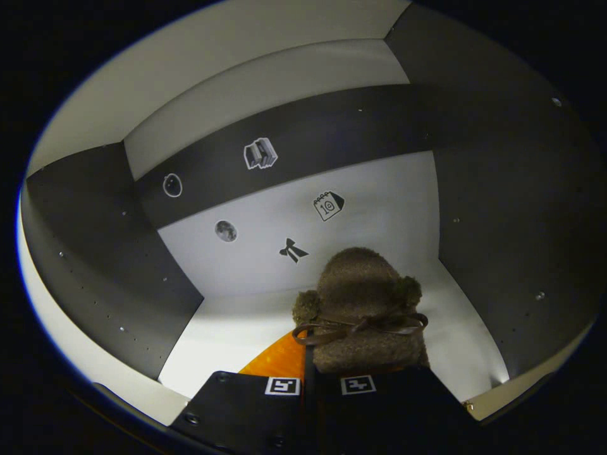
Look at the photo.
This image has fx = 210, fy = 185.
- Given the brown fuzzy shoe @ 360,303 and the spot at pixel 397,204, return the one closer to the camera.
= brown fuzzy shoe @ 360,303
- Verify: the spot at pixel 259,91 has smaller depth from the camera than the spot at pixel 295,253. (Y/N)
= Y
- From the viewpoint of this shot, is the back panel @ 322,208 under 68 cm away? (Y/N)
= Y
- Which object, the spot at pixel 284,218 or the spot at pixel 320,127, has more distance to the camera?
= spot at pixel 284,218
